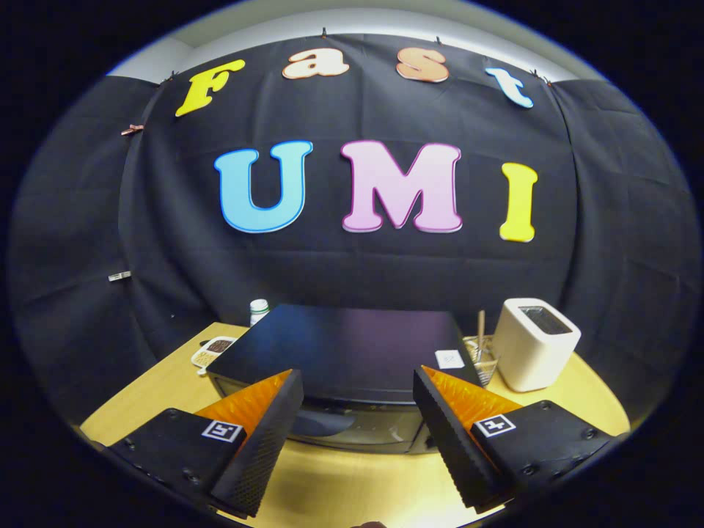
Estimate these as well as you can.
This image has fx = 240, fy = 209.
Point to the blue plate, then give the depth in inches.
Can't see any blue plate.

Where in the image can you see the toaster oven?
(337, 352)

